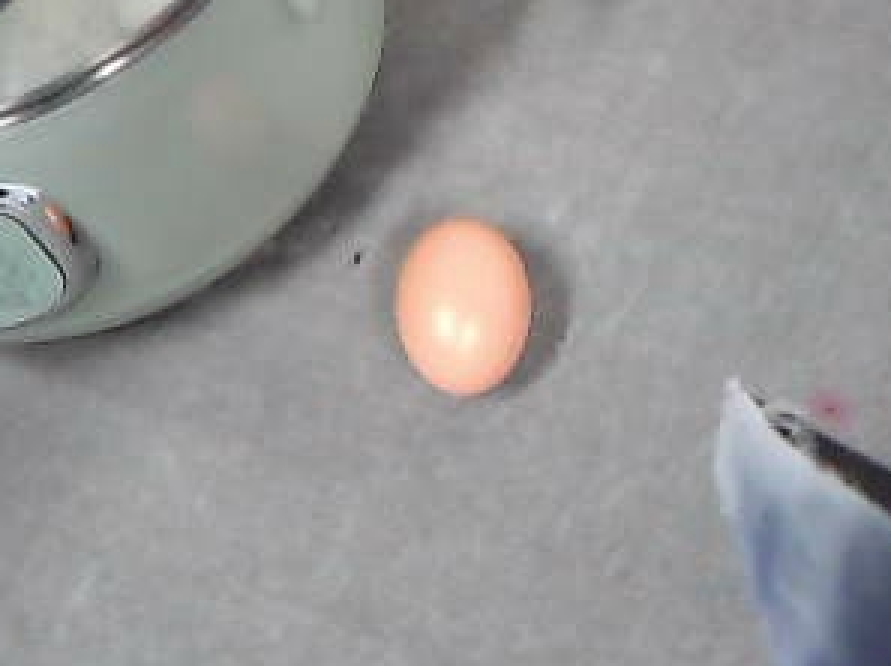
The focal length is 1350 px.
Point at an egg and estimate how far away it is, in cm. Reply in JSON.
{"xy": [466, 307], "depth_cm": 41.4}
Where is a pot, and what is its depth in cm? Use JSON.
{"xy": [208, 139], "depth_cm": 40.7}
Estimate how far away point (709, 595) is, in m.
0.39
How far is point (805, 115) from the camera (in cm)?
46.3
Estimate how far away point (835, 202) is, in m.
0.44
